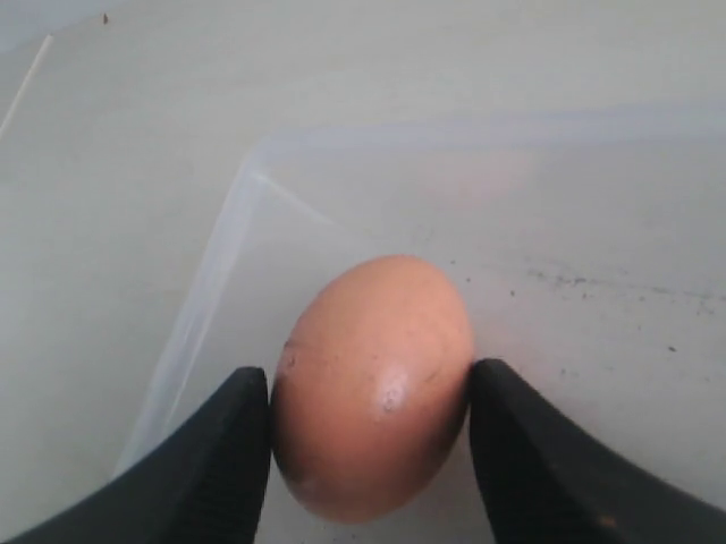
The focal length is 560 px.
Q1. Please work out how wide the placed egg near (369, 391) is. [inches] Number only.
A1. 1.5

